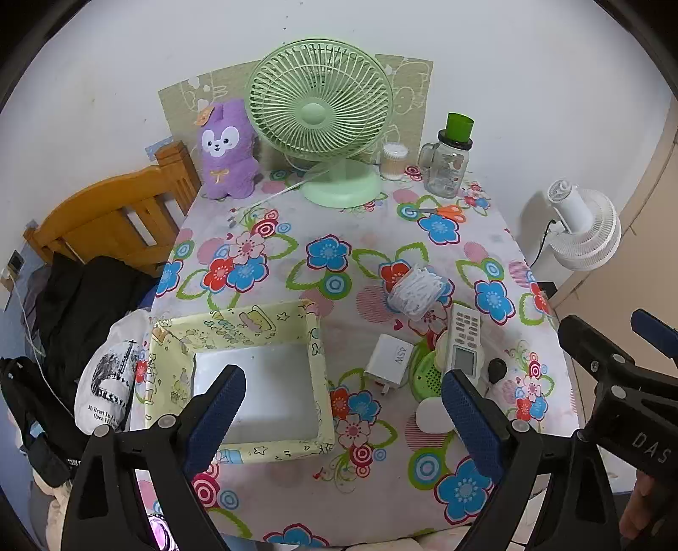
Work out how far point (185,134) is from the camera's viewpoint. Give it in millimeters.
Looks like 446mm.
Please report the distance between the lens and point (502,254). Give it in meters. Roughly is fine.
Approximately 0.43m.
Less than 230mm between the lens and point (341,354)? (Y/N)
N
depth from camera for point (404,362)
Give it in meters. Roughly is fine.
Roughly 0.30m.
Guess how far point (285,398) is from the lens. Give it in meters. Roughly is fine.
Close to 0.30m.
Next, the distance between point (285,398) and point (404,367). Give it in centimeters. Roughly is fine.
Somewhere around 15cm.
